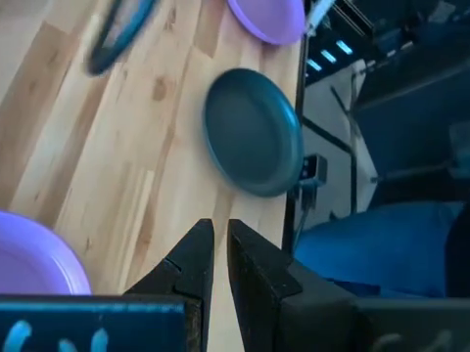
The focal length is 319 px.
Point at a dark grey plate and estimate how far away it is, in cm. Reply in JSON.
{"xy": [253, 132], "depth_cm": 49.3}
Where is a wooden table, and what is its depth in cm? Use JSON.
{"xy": [27, 116], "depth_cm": 32.1}
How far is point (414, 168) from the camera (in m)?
2.29
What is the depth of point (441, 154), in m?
2.12
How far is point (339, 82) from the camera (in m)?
2.45
